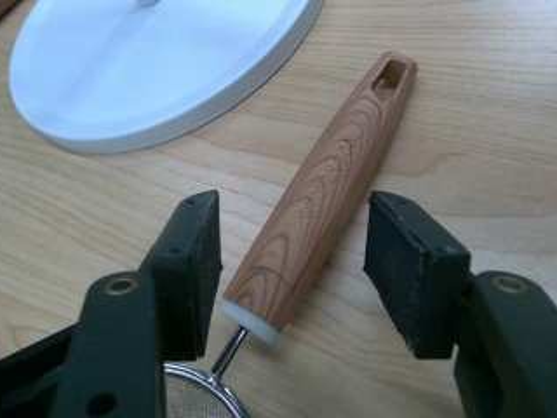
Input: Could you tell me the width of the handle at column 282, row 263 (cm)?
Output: Something like 2.3 cm.
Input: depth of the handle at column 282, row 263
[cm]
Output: 11.5 cm.
